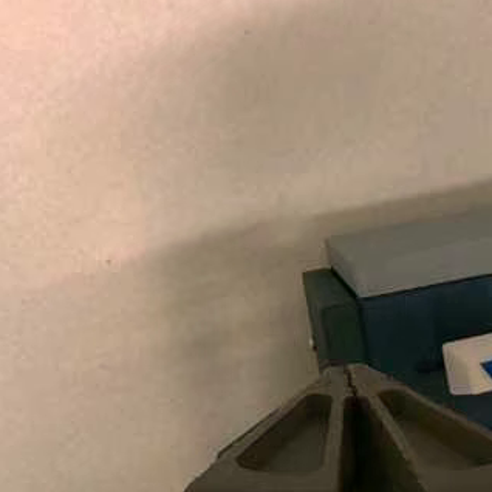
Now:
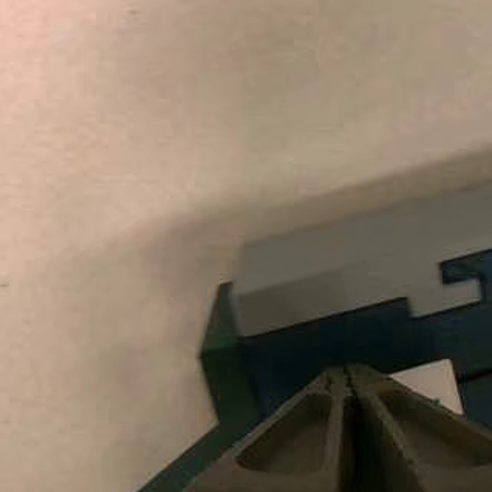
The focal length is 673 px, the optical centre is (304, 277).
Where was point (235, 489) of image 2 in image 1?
on the gripper
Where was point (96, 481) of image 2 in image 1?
[173, 446]
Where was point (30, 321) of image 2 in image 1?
[130, 294]
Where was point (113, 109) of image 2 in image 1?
[223, 114]
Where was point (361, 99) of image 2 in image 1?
[436, 122]
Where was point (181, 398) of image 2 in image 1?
[257, 374]
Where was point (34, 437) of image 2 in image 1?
[122, 400]
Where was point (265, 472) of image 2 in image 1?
on the gripper
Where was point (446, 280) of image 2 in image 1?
out of view
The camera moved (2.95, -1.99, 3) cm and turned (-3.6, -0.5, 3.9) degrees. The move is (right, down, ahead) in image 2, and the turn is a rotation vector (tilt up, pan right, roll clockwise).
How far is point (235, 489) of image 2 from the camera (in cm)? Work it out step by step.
In image 1: it moves with the camera, so can't triangulate
Estimated depth ≈ 8.3 cm
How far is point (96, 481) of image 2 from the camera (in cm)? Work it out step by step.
In image 1: (173, 446)
Lens distortion: small
With the camera's turn undone = (173, 446) rotated by (3.6, 0.5, -3.9) degrees = (191, 410)
Shift in x = 191 - 96 = 95 px
Pixels from centre = 191 - 304 = -113 px
Depth = (focal length × move right - pixels from centre × move ahead) / shift = (673 × 2.95 - (-113) × 3) / 95 = (1985.35 - (-339)) / 95 = 2324.35 / 95 = 24.5 cm
